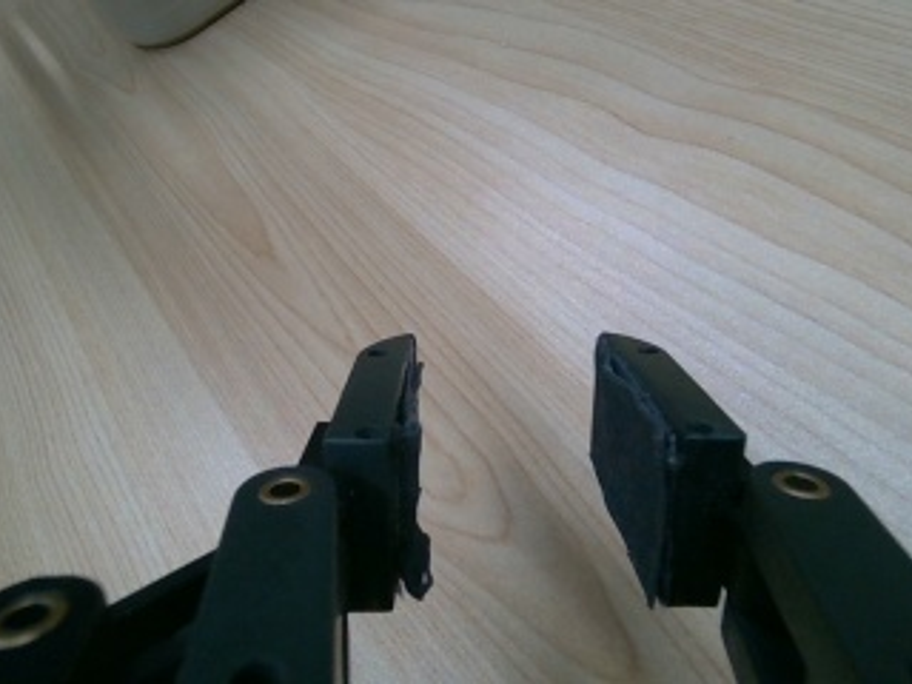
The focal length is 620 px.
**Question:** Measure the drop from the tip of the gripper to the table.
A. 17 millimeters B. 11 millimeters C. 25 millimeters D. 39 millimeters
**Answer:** D

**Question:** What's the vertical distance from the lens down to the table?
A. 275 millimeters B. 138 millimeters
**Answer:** B

